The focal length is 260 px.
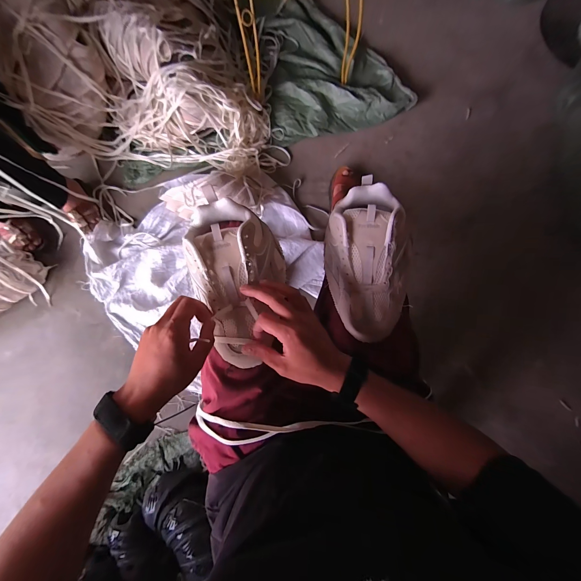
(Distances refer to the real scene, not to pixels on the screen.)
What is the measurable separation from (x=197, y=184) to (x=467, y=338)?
1173mm

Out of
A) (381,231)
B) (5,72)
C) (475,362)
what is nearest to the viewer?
(381,231)

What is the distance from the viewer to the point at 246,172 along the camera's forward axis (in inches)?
35.26

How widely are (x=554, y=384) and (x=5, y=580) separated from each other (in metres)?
1.38

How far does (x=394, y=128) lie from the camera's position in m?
0.96

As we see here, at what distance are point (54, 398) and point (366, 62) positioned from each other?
1.58 metres

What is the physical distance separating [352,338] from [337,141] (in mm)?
814

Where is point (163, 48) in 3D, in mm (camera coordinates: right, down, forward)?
(-340, -648, 696)

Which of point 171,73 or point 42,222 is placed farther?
point 42,222

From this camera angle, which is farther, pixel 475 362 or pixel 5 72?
pixel 475 362

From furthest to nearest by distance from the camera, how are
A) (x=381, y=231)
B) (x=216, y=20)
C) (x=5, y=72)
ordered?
(x=216, y=20), (x=5, y=72), (x=381, y=231)

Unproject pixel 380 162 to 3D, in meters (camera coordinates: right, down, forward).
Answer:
(0.333, -0.474, 0.962)

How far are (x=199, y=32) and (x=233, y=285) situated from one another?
33.70 inches

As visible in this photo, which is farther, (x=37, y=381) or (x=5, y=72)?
(x=37, y=381)

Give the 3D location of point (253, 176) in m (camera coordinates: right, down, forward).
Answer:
(-0.128, -0.396, 0.904)

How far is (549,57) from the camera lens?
947mm

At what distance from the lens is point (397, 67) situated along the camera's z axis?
0.98 m

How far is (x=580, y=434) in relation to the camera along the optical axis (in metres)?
0.86

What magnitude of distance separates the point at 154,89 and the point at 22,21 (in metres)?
0.28

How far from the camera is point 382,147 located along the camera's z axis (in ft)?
3.14

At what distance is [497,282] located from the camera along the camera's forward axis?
104.2cm

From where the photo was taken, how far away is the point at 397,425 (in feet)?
1.07

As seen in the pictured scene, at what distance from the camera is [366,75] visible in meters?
0.94
